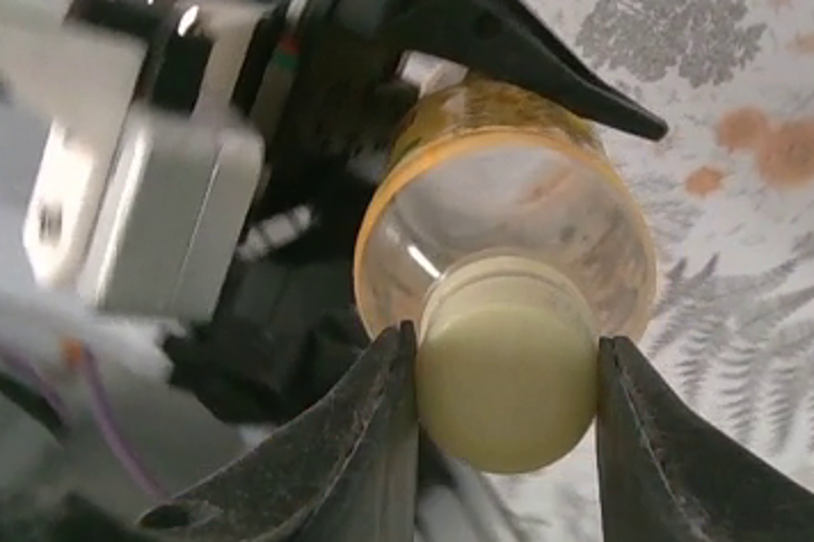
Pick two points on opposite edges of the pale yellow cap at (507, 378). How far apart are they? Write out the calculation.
Physical span ≈ 3.5 cm
Edge pixels: (507, 257), (507, 474)
Span in pixels = 474 - 257 = 217 px
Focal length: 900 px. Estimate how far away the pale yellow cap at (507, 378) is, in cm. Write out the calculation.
Depth = focal length · physical span / span in pixels = 900 · 3.5 / 217 = 14.5 cm
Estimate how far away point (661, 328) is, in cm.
49.6
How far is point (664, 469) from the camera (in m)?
0.09
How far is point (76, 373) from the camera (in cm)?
83.4
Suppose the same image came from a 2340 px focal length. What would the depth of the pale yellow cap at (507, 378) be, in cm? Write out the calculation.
Depth = focal length · physical span / span in pixels = 2340 · 3.5 / 217 = 37.7 cm
